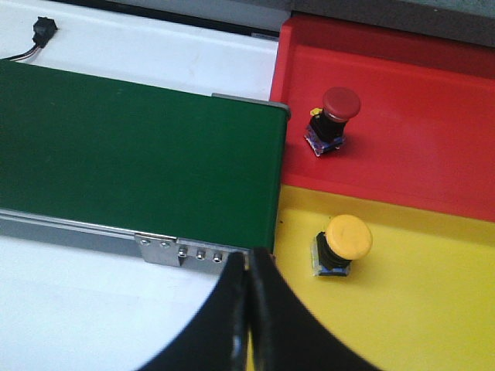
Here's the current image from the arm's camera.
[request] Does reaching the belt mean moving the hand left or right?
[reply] left
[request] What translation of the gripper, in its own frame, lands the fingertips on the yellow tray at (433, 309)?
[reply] right: 0.171 m, down: 0.170 m, forward: 0.195 m
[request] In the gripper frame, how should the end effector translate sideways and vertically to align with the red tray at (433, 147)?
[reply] right: 0.216 m, down: 0.055 m
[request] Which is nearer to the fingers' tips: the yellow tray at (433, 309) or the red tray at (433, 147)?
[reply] yellow tray
